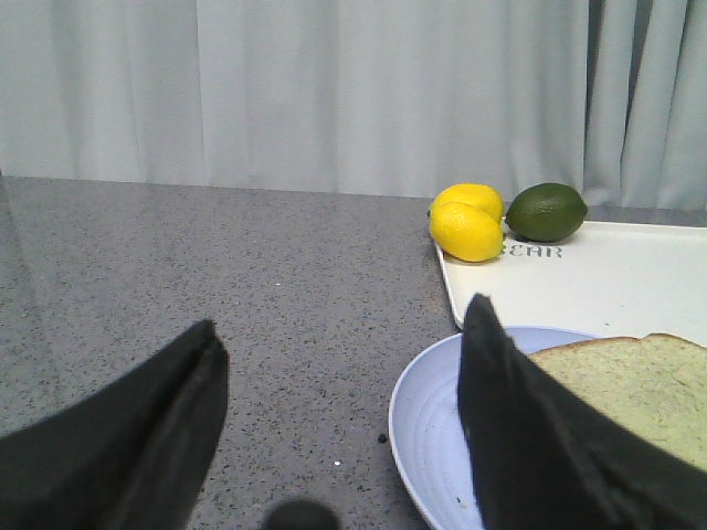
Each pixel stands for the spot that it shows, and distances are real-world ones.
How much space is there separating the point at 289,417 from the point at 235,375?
0.060 m

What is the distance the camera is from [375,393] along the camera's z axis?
376 millimetres

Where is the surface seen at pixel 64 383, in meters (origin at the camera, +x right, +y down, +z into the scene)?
(-0.198, 0.098, 0.374)

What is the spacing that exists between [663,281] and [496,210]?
0.580ft

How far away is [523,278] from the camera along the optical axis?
21.26 inches

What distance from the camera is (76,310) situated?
0.459m

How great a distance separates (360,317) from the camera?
467mm

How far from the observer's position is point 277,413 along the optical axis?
0.355 meters

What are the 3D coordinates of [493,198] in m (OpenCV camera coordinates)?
(0.153, -0.047, 0.599)

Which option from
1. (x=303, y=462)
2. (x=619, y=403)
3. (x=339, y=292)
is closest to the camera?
(x=619, y=403)

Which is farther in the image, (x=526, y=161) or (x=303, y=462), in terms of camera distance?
(x=526, y=161)

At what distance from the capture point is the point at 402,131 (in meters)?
0.731

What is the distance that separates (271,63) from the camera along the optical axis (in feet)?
2.272

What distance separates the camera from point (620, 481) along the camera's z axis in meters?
0.067

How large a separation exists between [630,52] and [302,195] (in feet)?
1.497

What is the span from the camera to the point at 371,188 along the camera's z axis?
76.6cm

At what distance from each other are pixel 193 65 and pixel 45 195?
0.257 metres

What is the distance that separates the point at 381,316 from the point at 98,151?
50.2cm

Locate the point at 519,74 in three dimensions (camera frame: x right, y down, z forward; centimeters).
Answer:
(21.1, -21.1, 69.4)

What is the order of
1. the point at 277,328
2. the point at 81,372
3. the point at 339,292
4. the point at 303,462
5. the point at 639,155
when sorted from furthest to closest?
the point at 639,155 > the point at 339,292 > the point at 277,328 > the point at 81,372 > the point at 303,462

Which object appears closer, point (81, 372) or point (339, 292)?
point (81, 372)

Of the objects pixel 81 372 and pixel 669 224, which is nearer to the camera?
pixel 81 372

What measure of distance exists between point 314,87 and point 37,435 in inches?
26.58
